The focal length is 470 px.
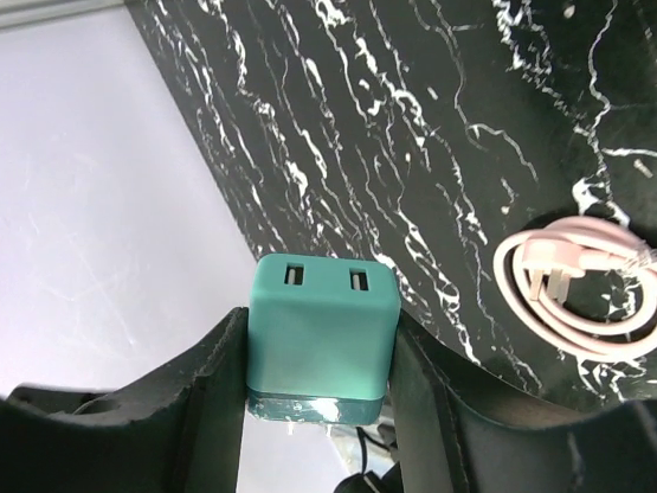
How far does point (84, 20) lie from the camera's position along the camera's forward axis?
28.04 inches

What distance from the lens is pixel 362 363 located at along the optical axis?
0.412 ft

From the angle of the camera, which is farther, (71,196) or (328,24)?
(71,196)

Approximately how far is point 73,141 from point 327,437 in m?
0.642

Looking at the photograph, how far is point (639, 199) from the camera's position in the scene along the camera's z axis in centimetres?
24.9

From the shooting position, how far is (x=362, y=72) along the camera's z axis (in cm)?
36.9

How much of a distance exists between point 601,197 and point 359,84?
0.663ft

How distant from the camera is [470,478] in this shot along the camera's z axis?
6.5 cm

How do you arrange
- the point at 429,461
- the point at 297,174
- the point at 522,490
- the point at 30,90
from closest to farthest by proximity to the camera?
the point at 522,490 < the point at 429,461 < the point at 297,174 < the point at 30,90

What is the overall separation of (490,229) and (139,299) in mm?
554

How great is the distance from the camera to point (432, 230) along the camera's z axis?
38.6 centimetres

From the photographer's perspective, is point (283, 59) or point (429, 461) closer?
point (429, 461)

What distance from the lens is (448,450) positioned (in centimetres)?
7.5

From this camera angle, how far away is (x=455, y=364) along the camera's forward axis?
96 mm

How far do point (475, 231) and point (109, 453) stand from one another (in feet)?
1.087

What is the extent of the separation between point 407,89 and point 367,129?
0.200 feet

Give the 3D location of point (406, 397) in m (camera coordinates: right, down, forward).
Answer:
(0.019, 0.037, 0.112)

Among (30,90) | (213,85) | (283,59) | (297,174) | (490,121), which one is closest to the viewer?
(490,121)

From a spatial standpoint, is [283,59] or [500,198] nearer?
[500,198]

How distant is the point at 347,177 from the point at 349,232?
65 mm

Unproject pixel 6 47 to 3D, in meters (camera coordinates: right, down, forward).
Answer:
(-0.457, -0.281, 0.655)

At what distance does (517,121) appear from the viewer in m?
0.285

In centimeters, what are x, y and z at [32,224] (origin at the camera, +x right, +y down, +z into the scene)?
(-41.7, -3.1, 64.6)
